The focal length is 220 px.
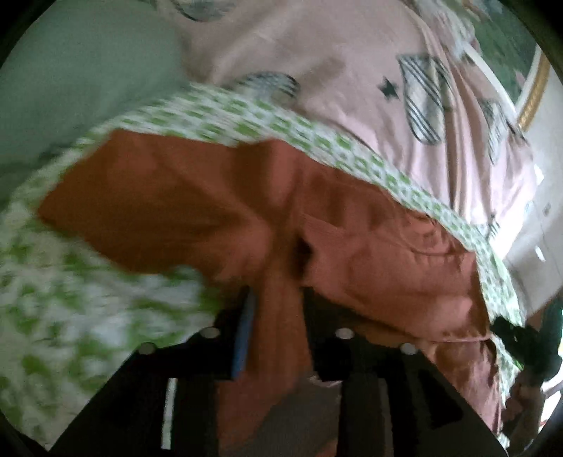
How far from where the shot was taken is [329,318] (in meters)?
0.091

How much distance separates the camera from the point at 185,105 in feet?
0.915

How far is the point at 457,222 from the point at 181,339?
0.645 m

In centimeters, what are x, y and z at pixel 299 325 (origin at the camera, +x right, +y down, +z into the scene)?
(1.7, 6.8, 15.4)

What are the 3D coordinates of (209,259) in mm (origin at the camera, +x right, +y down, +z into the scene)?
(-49, 18, 151)

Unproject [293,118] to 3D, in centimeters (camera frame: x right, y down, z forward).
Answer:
(3.0, -21.4, 35.7)

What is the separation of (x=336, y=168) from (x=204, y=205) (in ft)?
0.719

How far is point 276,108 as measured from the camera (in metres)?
0.359

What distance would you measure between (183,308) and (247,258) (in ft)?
0.205

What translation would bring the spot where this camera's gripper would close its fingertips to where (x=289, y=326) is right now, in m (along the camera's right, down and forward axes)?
(0.009, 0.033, 0.019)

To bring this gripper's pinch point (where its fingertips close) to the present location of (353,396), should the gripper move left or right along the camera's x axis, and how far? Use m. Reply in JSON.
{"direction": "right", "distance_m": 0.024}

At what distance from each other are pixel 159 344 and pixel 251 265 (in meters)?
0.092

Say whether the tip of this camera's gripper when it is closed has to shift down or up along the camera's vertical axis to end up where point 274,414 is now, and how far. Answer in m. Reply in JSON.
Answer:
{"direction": "down", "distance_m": 0.090}

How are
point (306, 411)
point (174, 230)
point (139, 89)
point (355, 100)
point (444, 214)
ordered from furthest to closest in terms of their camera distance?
point (444, 214), point (355, 100), point (139, 89), point (174, 230), point (306, 411)

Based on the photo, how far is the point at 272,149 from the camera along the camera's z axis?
235 mm

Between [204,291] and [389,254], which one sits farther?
[389,254]

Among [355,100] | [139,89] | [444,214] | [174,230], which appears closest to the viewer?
[174,230]

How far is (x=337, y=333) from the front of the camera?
8.0 centimetres

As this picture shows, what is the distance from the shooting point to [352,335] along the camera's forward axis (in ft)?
0.253

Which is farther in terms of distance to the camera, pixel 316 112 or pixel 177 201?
pixel 316 112

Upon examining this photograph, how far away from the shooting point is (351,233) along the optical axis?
9.64 inches

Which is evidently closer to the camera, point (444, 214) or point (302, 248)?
point (302, 248)

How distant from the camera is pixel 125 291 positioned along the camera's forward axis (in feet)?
0.414

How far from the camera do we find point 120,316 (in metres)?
0.114

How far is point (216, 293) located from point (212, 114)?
0.267m

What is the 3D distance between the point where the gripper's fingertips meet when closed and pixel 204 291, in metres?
0.061

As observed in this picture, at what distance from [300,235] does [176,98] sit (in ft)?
1.030
